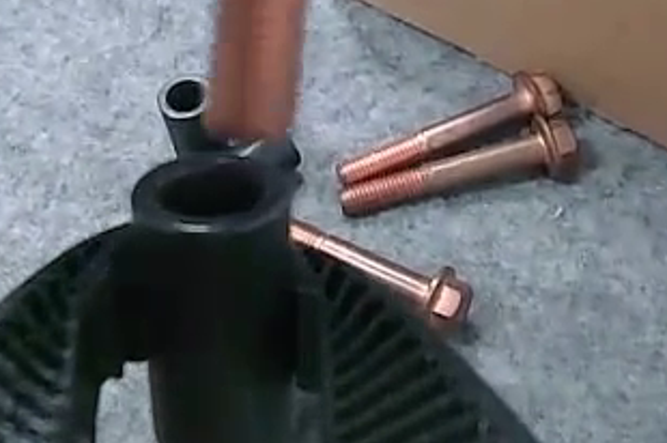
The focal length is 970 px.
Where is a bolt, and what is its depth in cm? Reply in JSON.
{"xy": [532, 95], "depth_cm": 29.4}
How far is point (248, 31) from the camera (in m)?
0.092
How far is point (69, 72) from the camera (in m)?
0.332
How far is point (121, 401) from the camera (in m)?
0.270
